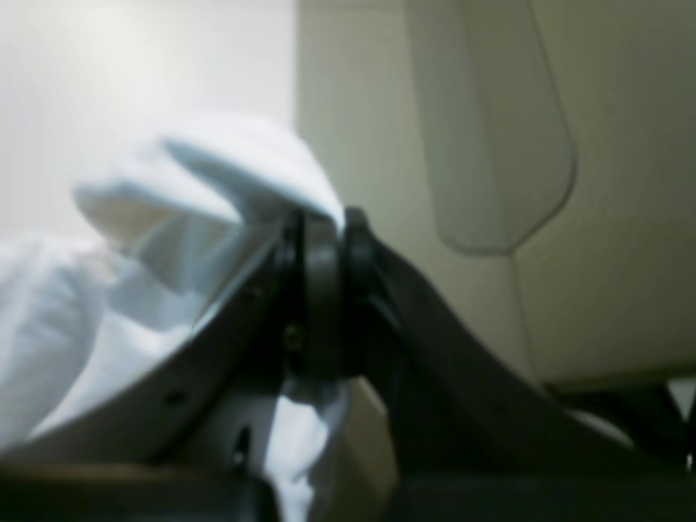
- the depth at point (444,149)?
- The distance between the lens and point (444,149) is 342 millimeters.
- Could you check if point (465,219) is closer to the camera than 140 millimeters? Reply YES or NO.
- NO
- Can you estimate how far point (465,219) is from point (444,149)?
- The Euclidean distance from point (444,149) to point (465,219) measures 68 millimeters.
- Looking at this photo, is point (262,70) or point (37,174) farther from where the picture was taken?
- Comparing how far point (262,70) and point (37,174) are from the camera, the farther is point (262,70).
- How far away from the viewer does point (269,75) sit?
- Point (269,75) sits 357 millimeters from the camera.
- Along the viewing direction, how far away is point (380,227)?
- In camera coordinates, point (380,227) has a depth of 307 millimeters.
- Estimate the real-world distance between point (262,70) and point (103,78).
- Straight-line distance, point (262,70) to point (103,78): 139 millimeters.
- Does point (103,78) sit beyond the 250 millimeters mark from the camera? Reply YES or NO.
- YES
